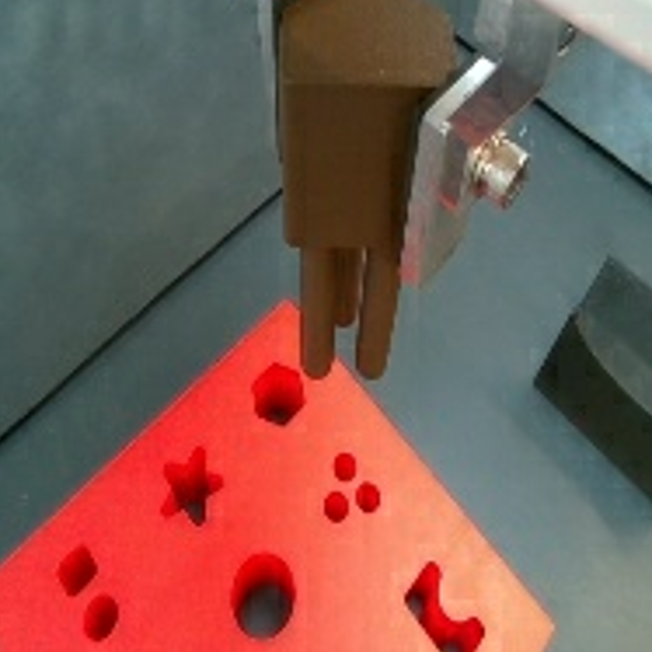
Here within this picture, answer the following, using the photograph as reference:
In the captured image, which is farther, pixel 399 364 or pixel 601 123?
pixel 601 123

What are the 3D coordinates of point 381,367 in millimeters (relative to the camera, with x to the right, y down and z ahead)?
(19, 10, 186)

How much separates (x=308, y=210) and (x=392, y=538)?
0.750 ft

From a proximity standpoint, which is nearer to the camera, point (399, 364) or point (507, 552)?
point (507, 552)

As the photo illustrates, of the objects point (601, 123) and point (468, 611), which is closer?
point (468, 611)

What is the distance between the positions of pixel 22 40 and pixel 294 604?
339 mm

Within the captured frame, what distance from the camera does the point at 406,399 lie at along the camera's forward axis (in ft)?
1.397

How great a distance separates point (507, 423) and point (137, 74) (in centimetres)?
35.1

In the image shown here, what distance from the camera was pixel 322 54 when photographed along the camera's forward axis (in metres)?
0.119

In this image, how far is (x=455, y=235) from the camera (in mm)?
138

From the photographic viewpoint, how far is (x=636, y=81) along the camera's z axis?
508 millimetres

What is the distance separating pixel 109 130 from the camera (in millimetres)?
410

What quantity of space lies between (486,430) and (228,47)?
318 millimetres

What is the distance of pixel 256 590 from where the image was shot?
350mm

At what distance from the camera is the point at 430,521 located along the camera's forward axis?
0.334 meters

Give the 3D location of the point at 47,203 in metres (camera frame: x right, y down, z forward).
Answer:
(-0.202, -0.066, 0.390)

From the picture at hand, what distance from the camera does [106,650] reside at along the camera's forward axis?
292 millimetres

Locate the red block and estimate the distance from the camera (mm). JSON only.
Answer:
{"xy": [360, 563], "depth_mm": 320}
